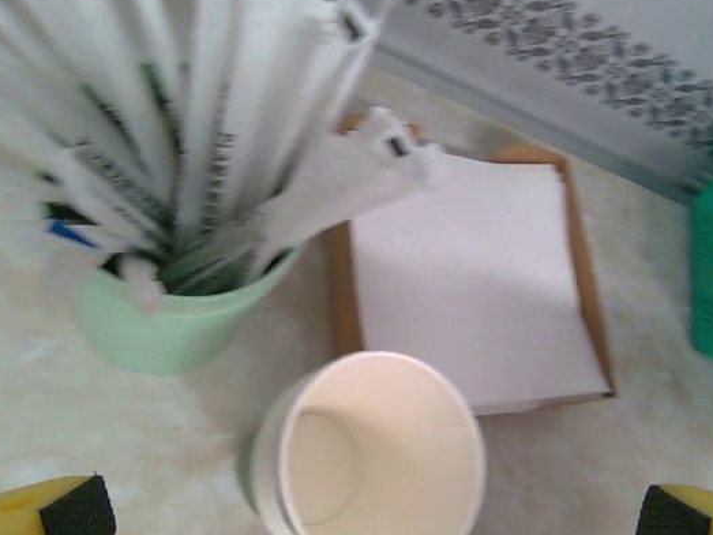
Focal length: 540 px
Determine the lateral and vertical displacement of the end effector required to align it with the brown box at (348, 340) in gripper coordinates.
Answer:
Left by 18 millimetres, then down by 104 millimetres
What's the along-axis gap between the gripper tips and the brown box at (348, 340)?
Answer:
248 millimetres
